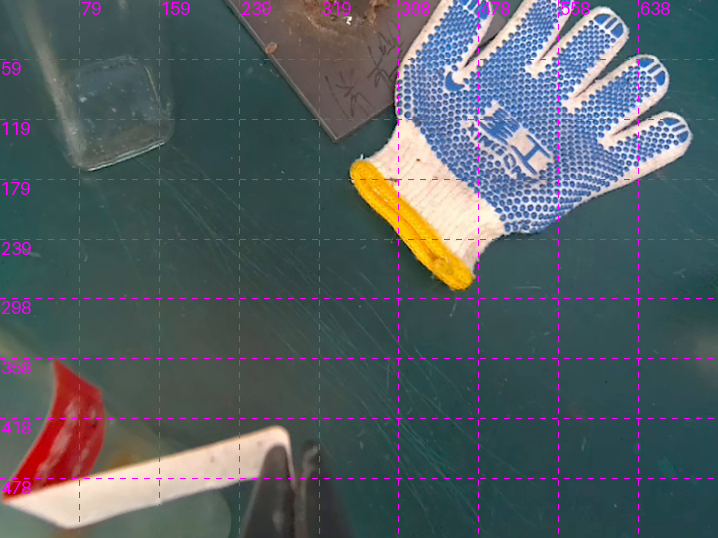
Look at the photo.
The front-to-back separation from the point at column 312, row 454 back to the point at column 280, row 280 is 6.3in.
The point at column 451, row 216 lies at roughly 11.2in from the camera.
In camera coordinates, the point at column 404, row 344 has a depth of 10.6in.
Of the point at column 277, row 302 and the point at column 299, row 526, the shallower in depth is the point at column 299, row 526.
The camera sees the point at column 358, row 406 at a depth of 10.0in.
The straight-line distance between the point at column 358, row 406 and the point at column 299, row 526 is 6.9in.
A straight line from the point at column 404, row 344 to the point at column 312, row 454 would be 6.8in long.
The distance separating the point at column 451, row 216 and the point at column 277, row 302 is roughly 3.8in.
